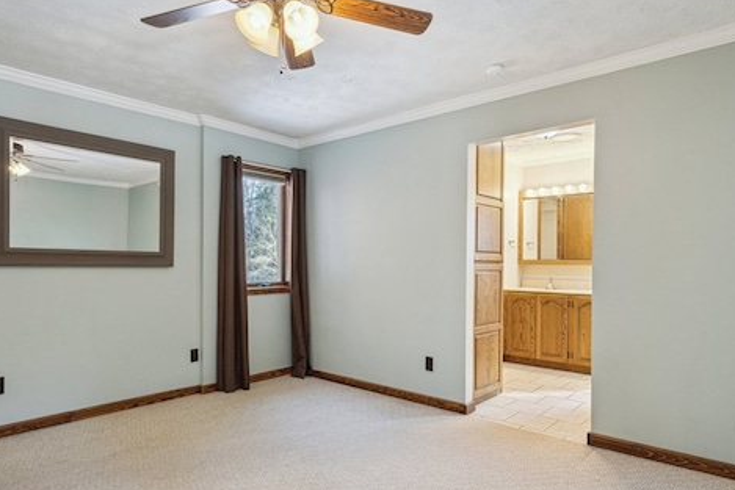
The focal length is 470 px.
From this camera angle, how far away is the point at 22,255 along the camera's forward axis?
322 centimetres

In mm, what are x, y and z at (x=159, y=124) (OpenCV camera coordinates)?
(-1753, -1008, 4004)

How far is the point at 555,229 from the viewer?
5.83 meters

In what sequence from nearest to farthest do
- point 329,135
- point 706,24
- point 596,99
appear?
1. point 706,24
2. point 596,99
3. point 329,135

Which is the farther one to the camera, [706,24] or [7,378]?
[7,378]

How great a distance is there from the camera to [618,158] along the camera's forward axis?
299 cm

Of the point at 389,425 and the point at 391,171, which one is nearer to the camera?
the point at 389,425

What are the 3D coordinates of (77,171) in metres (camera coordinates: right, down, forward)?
(-2.16, -0.54, 3.54)

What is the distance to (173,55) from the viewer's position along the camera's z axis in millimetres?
2972

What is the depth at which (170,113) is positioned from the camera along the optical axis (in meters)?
4.04

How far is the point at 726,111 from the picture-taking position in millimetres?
2636

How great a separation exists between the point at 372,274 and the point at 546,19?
2.51m

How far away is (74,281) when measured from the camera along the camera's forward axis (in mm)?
3481

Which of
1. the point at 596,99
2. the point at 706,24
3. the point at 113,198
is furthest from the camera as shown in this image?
the point at 113,198

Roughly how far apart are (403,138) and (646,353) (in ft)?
8.13

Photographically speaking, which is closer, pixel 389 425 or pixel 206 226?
pixel 389 425

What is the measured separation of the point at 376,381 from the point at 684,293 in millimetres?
2532

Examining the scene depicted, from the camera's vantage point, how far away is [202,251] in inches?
166

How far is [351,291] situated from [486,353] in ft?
4.52

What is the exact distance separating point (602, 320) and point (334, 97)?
250cm

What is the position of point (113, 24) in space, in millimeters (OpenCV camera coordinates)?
(-1366, -1184, 2588)

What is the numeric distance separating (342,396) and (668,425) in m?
2.43

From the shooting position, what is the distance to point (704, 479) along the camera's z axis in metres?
2.51
